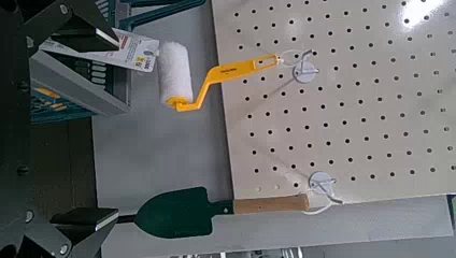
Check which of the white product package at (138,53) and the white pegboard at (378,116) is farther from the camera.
white pegboard
